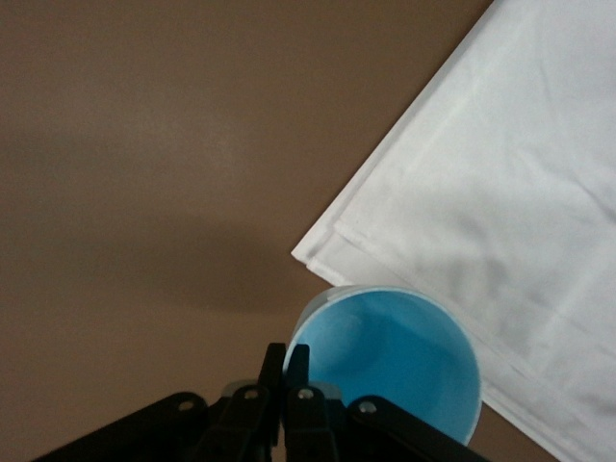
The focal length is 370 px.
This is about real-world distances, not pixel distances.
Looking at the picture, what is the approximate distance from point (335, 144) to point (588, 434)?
0.34 meters

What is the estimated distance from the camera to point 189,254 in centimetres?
32.1

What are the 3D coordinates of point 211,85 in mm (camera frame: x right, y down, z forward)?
(-80, -121, 299)

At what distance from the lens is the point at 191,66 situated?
0.30 metres

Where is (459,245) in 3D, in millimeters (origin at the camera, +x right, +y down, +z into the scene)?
(124, 9, 311)

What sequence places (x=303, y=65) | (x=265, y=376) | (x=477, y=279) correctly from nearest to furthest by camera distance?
(x=265, y=376) → (x=303, y=65) → (x=477, y=279)

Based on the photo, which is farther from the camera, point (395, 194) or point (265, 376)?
point (395, 194)

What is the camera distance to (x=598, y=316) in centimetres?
31.9

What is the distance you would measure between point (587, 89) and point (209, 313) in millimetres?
360

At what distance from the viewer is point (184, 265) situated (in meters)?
0.32

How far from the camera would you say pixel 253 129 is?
30.4cm

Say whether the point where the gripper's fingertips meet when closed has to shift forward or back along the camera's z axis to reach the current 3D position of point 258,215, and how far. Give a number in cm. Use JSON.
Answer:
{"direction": "forward", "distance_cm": 15.0}

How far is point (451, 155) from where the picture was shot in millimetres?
301

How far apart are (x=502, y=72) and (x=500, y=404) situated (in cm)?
28.3

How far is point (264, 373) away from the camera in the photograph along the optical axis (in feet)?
0.44

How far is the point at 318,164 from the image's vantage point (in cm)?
30.7

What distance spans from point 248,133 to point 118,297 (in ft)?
0.60

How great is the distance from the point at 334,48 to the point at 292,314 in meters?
0.22

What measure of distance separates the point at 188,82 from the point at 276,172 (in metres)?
0.10

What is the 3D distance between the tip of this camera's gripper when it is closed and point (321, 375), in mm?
61

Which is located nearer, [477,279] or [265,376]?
[265,376]

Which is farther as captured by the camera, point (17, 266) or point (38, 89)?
point (17, 266)

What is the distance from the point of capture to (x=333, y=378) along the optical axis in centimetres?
21.8

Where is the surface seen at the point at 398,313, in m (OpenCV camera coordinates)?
(0.046, 0.041, 0.197)

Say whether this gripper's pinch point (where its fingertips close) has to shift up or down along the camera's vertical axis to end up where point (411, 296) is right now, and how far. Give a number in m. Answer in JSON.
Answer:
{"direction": "up", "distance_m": 0.035}

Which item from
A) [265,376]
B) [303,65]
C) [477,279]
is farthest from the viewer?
[477,279]

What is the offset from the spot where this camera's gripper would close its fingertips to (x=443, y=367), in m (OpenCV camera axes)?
(0.071, -0.001, 0.006)
